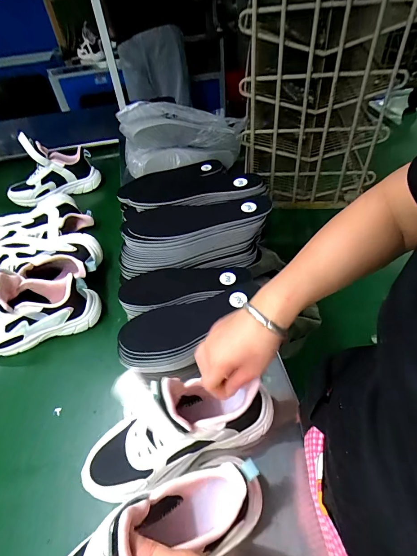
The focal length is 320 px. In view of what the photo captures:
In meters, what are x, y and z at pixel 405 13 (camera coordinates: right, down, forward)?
(0.750, -1.006, 1.204)

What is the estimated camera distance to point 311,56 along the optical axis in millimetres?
1228

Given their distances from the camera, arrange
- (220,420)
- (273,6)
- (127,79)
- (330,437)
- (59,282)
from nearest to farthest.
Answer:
(330,437)
(220,420)
(59,282)
(273,6)
(127,79)

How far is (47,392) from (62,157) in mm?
664

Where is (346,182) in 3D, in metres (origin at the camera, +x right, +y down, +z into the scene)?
(0.713, -0.492, 1.635)

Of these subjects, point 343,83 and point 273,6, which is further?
point 343,83

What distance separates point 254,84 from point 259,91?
72mm

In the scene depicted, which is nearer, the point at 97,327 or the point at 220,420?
the point at 220,420

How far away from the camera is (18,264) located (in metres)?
0.616

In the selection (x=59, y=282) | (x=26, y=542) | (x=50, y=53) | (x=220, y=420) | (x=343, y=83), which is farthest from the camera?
(x=50, y=53)

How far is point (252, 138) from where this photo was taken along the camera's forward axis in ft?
4.954

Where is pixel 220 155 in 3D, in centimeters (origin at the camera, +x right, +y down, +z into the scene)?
(3.4, -34.4, 89.3)

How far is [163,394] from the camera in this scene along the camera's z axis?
0.326 m

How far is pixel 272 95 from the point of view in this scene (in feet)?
4.456

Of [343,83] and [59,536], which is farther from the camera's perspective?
[343,83]

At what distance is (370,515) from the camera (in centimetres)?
22.7

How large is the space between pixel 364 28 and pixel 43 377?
173.8cm

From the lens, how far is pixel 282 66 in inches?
49.90

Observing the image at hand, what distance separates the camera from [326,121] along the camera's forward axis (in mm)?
1431

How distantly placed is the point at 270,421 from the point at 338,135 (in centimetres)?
147.5

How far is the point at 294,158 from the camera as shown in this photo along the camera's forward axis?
1.586 m

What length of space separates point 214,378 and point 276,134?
143.4 centimetres

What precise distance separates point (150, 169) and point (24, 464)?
0.671 m
